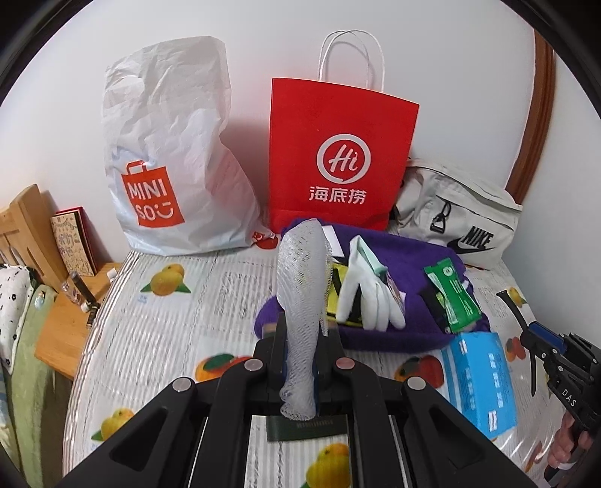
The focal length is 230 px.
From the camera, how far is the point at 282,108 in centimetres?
26.8

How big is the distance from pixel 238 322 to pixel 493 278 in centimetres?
56.4

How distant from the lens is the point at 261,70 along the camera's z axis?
0.304 meters

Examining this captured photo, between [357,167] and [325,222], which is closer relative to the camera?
[357,167]

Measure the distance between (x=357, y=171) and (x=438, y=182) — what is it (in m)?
0.161

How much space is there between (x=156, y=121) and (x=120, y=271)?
27.1cm

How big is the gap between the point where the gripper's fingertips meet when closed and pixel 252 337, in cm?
16.9

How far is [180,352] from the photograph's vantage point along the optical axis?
248mm

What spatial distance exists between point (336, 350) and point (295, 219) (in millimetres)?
333

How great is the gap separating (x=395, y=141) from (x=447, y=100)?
24.5 cm

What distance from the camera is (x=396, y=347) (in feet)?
0.878

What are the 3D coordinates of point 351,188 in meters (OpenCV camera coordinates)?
(0.090, -0.120, 0.363)

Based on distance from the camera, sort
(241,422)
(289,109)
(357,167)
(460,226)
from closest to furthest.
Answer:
(241,422) < (289,109) < (357,167) < (460,226)

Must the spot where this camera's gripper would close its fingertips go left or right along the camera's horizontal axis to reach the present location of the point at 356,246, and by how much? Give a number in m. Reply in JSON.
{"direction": "right", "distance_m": 0.080}

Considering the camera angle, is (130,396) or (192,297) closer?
(130,396)

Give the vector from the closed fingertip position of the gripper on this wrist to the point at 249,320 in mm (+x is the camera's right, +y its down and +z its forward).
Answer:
(-62, 44, 165)

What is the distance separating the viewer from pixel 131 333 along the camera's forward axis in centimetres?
25.1

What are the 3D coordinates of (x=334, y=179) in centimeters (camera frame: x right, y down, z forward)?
(6.0, -13.0, 35.1)

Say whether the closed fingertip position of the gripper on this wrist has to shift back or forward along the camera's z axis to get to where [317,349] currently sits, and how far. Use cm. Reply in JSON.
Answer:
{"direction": "back", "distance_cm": 4.3}

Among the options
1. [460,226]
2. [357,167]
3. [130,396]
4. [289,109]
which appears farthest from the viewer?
[460,226]

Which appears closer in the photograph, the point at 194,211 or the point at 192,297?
the point at 194,211

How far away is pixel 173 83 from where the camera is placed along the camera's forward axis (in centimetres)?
16.5

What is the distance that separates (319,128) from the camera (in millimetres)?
291

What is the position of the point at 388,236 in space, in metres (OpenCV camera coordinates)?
(0.169, -0.045, 0.400)

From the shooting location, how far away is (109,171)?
23.5cm

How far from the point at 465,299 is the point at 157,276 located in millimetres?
493

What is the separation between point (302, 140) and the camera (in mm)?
305
